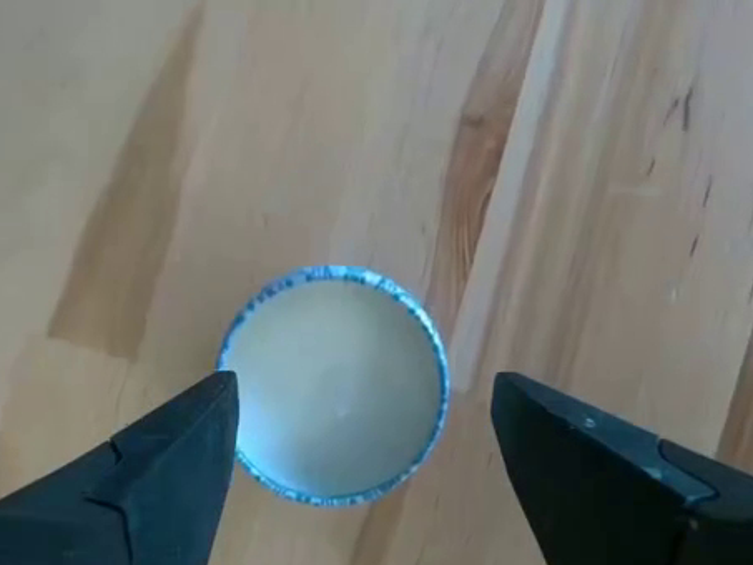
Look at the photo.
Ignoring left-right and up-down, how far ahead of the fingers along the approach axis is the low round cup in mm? 25 mm
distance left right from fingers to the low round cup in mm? left: 8 mm
